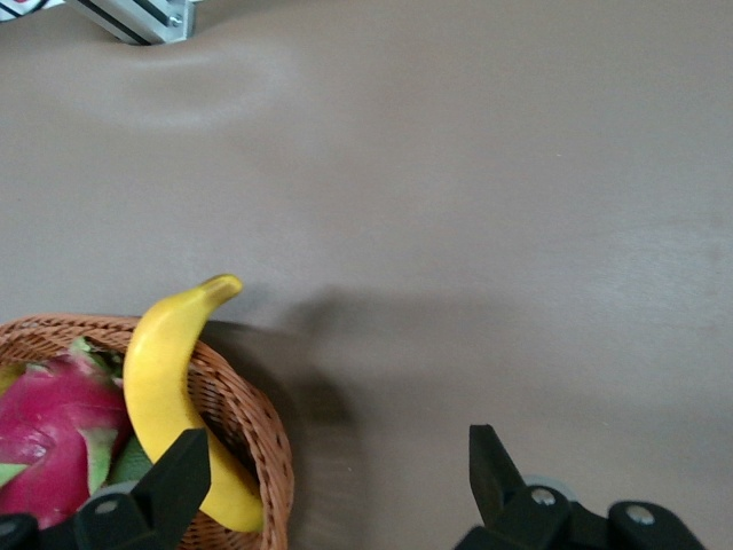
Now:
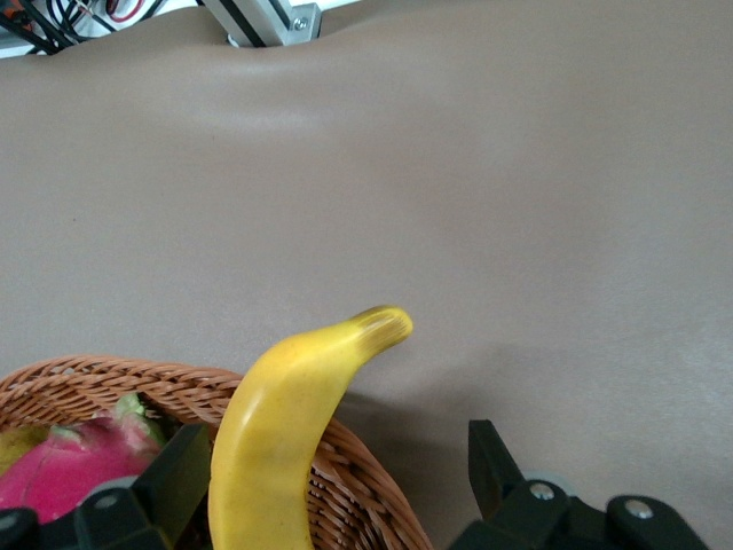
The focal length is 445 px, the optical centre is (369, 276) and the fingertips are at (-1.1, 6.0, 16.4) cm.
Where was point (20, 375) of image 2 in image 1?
[0, 329]
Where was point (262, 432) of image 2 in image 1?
[147, 359]
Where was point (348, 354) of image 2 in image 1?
[198, 308]
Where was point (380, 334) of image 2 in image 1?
[218, 293]
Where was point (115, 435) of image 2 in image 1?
[71, 366]
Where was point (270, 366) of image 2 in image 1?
[147, 319]
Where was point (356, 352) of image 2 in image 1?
[203, 306]
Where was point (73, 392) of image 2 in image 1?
[41, 339]
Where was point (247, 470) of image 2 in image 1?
[141, 384]
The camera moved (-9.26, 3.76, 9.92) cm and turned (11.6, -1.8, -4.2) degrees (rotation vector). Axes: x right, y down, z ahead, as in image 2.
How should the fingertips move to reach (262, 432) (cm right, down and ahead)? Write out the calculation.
Same point in image 1: (147, 359)
Lens distortion: small
Without the rotation = (147, 359) rotated by (-11.6, 1.8, 4.2) degrees = (143, 438)
Shift in x = 143 - 262 = -119 px
Pixels from centre = 143 - 369 = -226 px
Depth = (focal length · move right - pixels from centre · move ahead) / shift = (445 · (-9.26) - (-226) · 9.92) / (-119) = (-4120.7 - (-2241.92)) / (-119) = -1878.78 / (-119) = 15.8 cm
Right of the camera = (x - centre x) · depth / focal length = (262 - 369) · 15.8 / 445 = -3.8 cm
Down from the camera = (y - centre y) · depth / focal length = (432 - 276) · 15.8 / 445 = 5.5 cm
Offset = (right, down, depth) - fingertips = (-3.8, 5.5, 15.8) - (-1.1, 6.0, 16.4) = (-2.7, -0.5, -0.6) cm
Is that point where the fingertips would close? maybe
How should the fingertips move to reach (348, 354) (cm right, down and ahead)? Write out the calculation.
Same point in image 1: (198, 308)
Lens distortion: small
Without the rotation = (198, 308) rotated by (-11.6, 1.8, 4.2) degrees = (203, 388)
Shift in x = 203 - 348 = -145 px
Pixels from centre = 203 - 369 = -166 px
Depth = (focal length · move right - pixels from centre · move ahead) / shift = (445 · (-9.26) - (-166) · 9.92) / (-145) = (-4120.7 - (-1646.72)) / (-145) = -2473.98 / (-145) = 17.1 cm
Right of the camera = (x - centre x) · depth / focal length = (348 - 369) · 17.1 / 445 = -0.8 cm
Down from the camera = (y - centre y) · depth / focal length = (354 - 276) · 17.1 / 445 = 3.0 cm
Offset = (right, down, depth) - fingertips = (-0.8, 3.0, 17.1) - (-1.1, 6.0, 16.4) = (0.3, -3.0, 0.7) cm
Is that point where the fingertips would close? no
